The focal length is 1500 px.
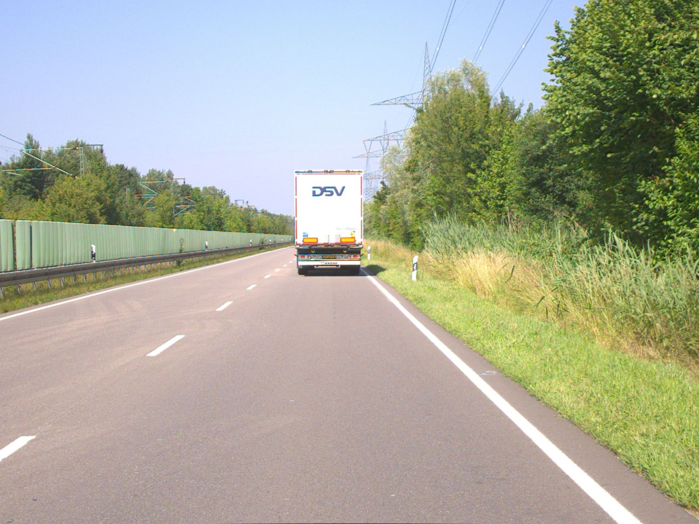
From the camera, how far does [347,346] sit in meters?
20.4

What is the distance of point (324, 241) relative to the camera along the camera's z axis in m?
55.2

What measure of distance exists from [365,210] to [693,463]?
4588cm

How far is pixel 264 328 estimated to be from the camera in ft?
80.4

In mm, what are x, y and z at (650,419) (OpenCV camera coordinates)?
(2279, 1182, 11350)

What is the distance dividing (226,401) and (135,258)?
38.9 metres

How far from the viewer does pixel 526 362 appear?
16866 mm

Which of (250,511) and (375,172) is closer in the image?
(250,511)

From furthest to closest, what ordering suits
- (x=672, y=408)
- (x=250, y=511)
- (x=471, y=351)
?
(x=471, y=351), (x=672, y=408), (x=250, y=511)

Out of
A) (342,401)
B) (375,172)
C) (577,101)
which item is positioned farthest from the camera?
(375,172)

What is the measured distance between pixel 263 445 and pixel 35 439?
173cm

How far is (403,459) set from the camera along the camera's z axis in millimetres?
10234

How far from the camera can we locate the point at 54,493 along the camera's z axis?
29.4 feet

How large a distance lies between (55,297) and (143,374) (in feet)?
64.0

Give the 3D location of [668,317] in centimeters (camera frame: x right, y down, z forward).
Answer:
(389, 67, 1831)

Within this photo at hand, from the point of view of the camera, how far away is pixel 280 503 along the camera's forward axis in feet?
28.2

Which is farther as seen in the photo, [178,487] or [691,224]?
[691,224]

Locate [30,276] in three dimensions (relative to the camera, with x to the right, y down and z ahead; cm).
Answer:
(-749, 33, 3505)

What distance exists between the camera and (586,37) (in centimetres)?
3220

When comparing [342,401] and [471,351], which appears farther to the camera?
[471,351]

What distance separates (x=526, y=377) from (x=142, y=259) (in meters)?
40.0

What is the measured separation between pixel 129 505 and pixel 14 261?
26.9m

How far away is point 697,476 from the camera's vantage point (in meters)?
9.03
